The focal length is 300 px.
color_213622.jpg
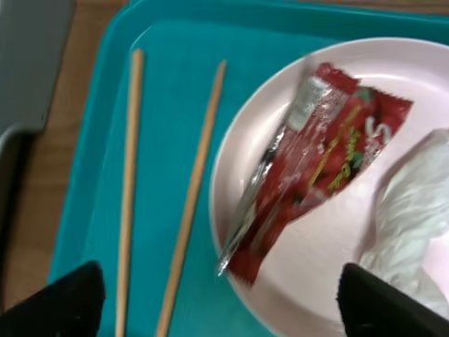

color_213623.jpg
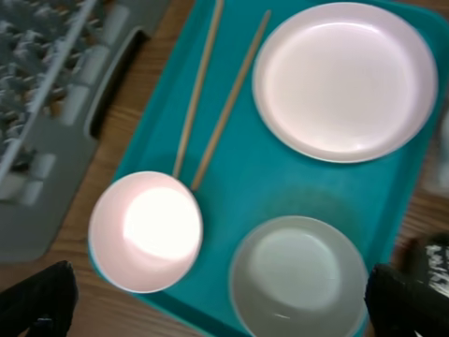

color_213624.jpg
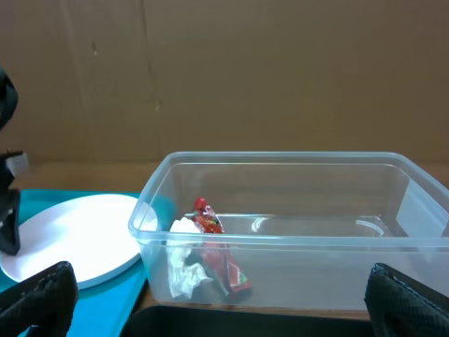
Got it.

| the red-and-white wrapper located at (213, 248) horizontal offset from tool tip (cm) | 0.6 to the left |
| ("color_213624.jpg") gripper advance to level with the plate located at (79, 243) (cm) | 24.3 |
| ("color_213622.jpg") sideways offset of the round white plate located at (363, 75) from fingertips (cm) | 8.2 to the right |
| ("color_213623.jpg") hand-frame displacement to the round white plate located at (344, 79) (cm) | 13.7 to the right, 2.1 up, 27.7 forward |
